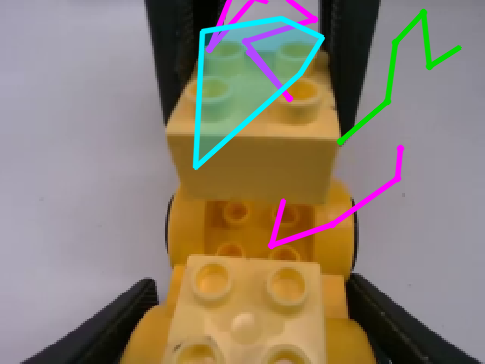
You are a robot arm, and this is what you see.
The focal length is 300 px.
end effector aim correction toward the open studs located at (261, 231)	0.3 cm right and 2.1 cm up
